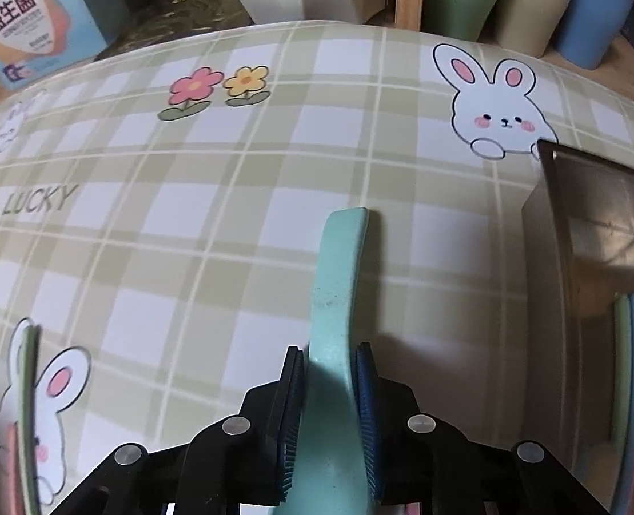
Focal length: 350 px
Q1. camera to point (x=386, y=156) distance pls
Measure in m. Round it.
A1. roughly 0.17 m

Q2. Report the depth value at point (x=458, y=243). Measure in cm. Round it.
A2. roughly 14 cm

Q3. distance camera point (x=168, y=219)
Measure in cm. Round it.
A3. roughly 17 cm

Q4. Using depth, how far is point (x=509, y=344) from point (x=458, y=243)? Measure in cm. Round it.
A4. roughly 5 cm

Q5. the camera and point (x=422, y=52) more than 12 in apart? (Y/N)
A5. N

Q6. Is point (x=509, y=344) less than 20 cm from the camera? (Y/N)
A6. Y

